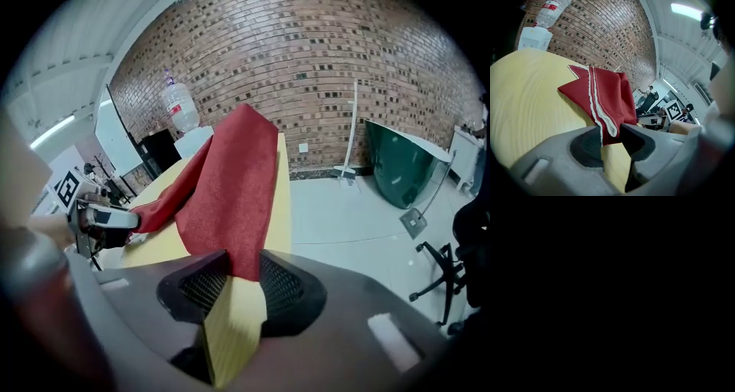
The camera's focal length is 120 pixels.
Prompt: Is the camera more than 0.18 m away from the spot at pixel (217, 282)?
Response: no

Prompt: Depth to the spot at pixel (232, 143), please.
Response: As far as I can tell, the spot at pixel (232, 143) is 0.156 m from the camera.

Prompt: Along the viewing direction, how far away is the cloth at (229, 176)?
Response: Measured from the camera, the cloth at (229, 176) is 0.145 m away.

Prompt: Determine whether the spot at pixel (142, 227) or the spot at pixel (255, 285) is closer to the camera.
Response: For the spot at pixel (142, 227) versus the spot at pixel (255, 285), closer to the camera is the spot at pixel (255, 285).

Prompt: Let me know the depth of the spot at pixel (269, 220).
Response: The spot at pixel (269, 220) sits 0.138 m from the camera.

Prompt: How far away from the viewer does the spot at pixel (184, 195) sit?
Response: The spot at pixel (184, 195) lies at roughly 0.198 m from the camera.

Prompt: Looking at this photo, what's the depth of the spot at pixel (229, 111)?
Response: The depth of the spot at pixel (229, 111) is 0.998 m.

Prompt: how far away is the cloth at (229, 176) from the spot at pixel (255, 285)
Response: The straight-line distance between the spot at pixel (255, 285) and the cloth at (229, 176) is 0.124 m.

